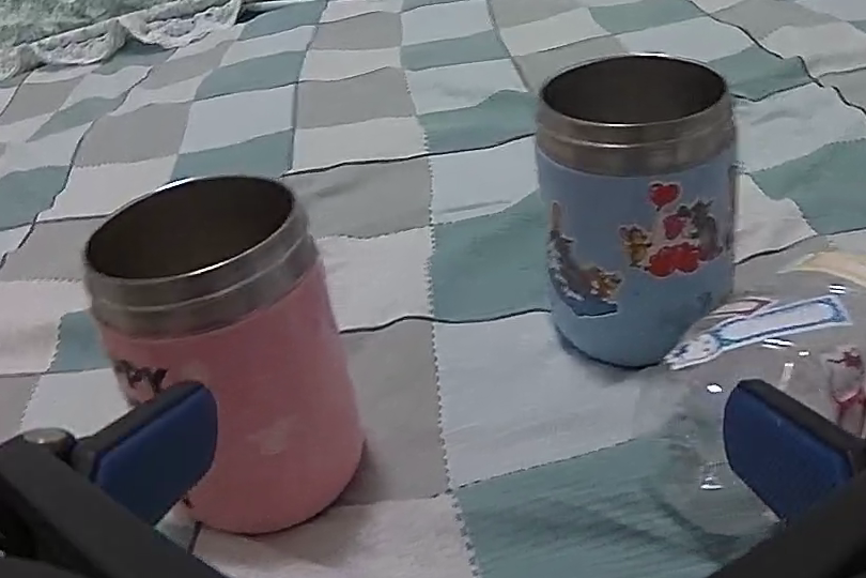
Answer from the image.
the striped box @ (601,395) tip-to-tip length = no striped box in view
pink cup (x, y) = (232,344)
the blue cartoon cup @ (635,215) end-to-end length = 13.2 centimetres
pixel of the checked bedspread = (371,76)
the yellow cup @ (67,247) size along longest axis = no yellow cup in this image
